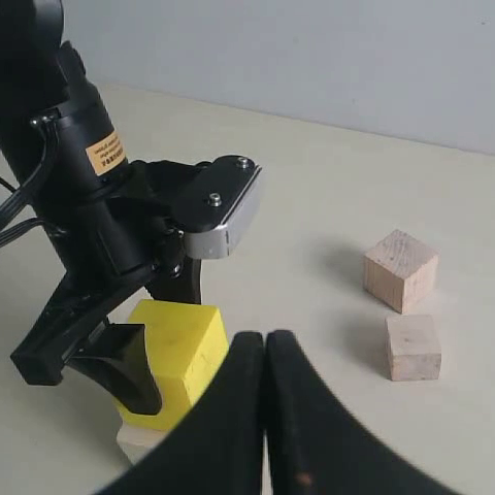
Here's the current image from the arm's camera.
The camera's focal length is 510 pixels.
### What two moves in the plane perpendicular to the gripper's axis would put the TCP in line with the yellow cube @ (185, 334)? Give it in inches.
In the tool frame, pointing the fingers straight at the yellow cube @ (185, 334) calls for a shift of 2.0 inches left and 4.6 inches down.

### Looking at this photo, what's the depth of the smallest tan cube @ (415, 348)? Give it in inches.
16.6 inches, roughly.

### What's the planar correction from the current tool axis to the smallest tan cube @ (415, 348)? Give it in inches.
It's 5.2 inches right and 6.6 inches down in the gripper's frame.

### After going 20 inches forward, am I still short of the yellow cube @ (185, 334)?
no

